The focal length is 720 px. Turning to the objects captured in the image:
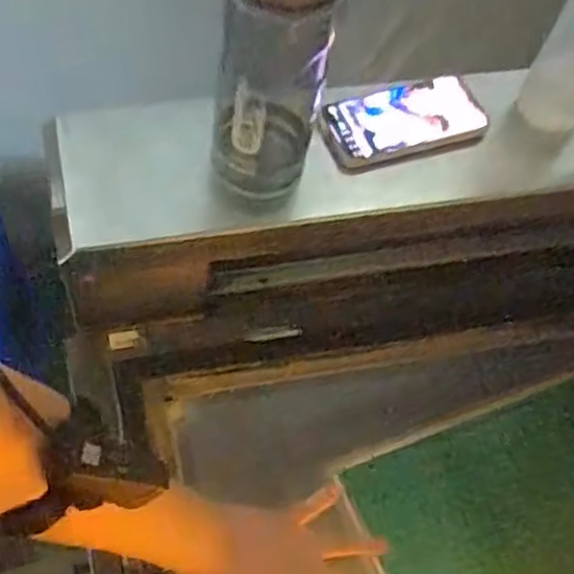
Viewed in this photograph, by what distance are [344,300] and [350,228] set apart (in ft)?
0.304

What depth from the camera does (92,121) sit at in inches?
27.09

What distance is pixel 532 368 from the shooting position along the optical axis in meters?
0.761

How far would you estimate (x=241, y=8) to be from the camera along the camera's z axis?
0.524 m

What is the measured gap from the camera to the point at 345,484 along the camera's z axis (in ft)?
2.180

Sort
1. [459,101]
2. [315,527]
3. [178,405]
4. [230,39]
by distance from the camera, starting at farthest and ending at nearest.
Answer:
[459,101] > [178,405] > [315,527] > [230,39]

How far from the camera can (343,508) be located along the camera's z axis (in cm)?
64.5

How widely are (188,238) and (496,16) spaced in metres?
0.414

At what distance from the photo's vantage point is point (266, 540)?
22.79 inches

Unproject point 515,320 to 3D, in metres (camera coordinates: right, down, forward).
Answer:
(0.237, 0.036, 0.780)

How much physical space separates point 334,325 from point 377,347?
0.159 feet

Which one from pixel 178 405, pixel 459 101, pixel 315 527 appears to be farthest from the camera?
pixel 459 101

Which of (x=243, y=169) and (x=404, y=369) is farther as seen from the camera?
(x=404, y=369)

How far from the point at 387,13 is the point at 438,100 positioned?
112 mm

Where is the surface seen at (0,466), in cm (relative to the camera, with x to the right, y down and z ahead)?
(-15.0, 9.4, 36.0)

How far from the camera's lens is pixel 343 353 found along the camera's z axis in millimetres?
737

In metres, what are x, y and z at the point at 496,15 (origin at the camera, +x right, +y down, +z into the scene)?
(0.216, -0.282, 0.791)

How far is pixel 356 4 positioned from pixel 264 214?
0.861 feet

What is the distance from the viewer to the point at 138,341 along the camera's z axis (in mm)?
713

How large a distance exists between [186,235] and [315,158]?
15.0 cm

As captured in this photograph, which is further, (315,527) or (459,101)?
(459,101)

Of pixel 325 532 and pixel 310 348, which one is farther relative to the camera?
pixel 310 348

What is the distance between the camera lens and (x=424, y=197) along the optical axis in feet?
2.327
